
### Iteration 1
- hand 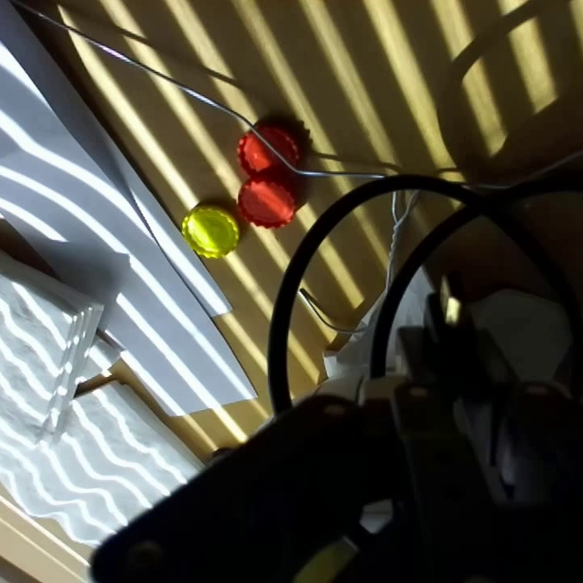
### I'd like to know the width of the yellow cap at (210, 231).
3.1 centimetres


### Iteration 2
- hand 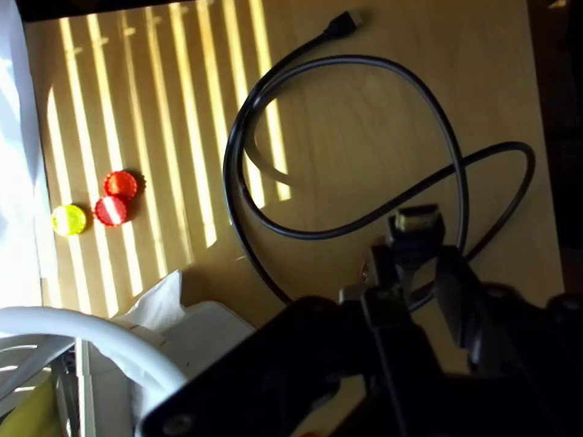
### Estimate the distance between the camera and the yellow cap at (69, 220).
44.1 centimetres

